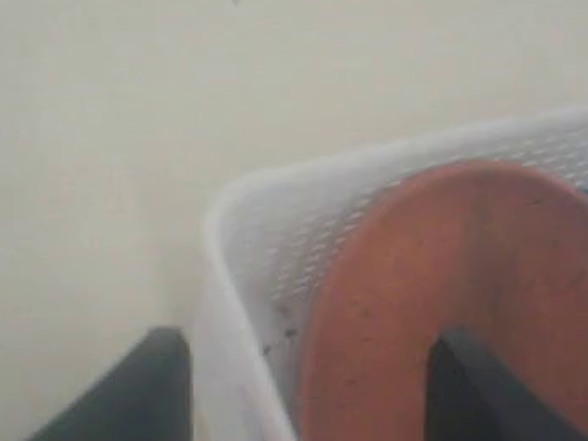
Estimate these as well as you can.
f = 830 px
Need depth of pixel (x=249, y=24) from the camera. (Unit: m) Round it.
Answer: 0.37 m, roughly.
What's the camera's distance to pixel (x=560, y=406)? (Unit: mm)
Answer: Its depth is about 278 mm.
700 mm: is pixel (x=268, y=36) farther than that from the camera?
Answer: nope
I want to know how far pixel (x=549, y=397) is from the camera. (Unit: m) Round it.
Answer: Looks like 0.28 m.
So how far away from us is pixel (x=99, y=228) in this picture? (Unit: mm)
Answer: It's roughly 303 mm from the lens.
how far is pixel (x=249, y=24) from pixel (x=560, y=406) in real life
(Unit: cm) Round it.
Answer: Around 21 cm.
